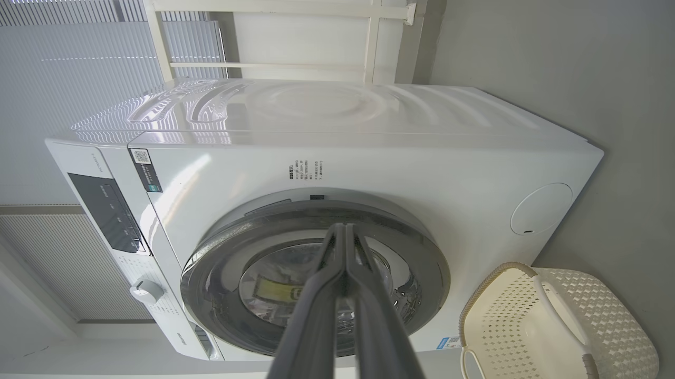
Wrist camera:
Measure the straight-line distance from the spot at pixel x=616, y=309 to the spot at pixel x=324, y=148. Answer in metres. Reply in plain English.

Measured in 3D, the distance from the spot at pixel x=616, y=309 to the spot at pixel x=324, y=148 is 0.421 metres.

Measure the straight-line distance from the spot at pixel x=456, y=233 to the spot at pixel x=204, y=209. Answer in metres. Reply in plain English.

Measured in 3D, the distance from the spot at pixel x=456, y=233 to the spot at pixel x=204, y=209 is 0.407 metres.

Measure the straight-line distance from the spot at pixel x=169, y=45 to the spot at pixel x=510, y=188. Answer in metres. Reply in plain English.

Measured in 3D, the distance from the spot at pixel x=169, y=45 to the spot at pixel x=510, y=188 is 1.180 metres.

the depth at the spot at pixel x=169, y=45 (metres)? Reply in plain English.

From where the picture was taken, the spot at pixel x=169, y=45 is about 0.933 metres away.

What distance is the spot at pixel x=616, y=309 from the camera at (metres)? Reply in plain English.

By my estimate, the spot at pixel x=616, y=309 is 0.302 metres from the camera.

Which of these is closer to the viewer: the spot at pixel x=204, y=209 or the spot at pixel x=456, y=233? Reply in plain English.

Comparing the spot at pixel x=204, y=209 with the spot at pixel x=456, y=233, the nearer to the camera is the spot at pixel x=204, y=209.

